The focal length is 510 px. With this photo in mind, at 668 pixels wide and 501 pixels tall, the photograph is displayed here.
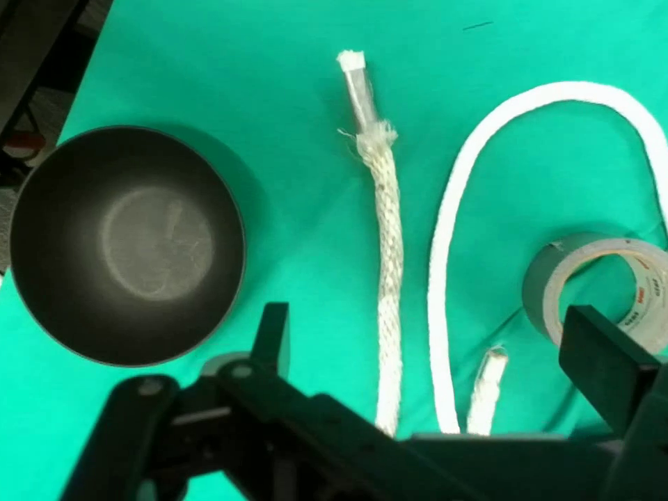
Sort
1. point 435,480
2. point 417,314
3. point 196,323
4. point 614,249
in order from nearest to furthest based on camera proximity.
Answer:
point 435,480 → point 614,249 → point 196,323 → point 417,314

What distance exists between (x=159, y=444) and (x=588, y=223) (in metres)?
0.388

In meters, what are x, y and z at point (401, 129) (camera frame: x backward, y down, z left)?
(-0.399, -0.095, -0.052)

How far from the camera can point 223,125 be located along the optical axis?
40.9 centimetres

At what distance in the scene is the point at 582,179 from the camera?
1.297 feet

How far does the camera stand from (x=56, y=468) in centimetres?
45.9

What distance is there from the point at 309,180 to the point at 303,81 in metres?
0.076

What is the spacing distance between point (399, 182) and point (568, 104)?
13.8 centimetres

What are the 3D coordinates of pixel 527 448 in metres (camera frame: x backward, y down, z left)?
(-0.094, 0.037, -0.036)

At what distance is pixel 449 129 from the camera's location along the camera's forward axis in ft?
1.299

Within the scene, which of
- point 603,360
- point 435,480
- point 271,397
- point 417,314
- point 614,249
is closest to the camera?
point 435,480

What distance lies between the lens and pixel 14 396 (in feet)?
1.480

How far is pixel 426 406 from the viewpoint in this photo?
42.8cm

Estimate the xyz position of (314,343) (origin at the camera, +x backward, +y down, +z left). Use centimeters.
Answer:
(-42.8, 7.8, 1.7)

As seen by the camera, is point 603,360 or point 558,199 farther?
point 558,199

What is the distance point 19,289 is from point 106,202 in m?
0.092

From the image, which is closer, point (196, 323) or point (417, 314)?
point (196, 323)

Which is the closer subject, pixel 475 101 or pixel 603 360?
pixel 603 360

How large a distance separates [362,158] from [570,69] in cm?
16.7

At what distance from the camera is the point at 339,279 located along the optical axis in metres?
0.419

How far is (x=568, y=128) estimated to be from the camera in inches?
15.34

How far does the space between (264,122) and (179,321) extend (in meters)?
0.173

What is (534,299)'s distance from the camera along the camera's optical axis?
38.4 cm
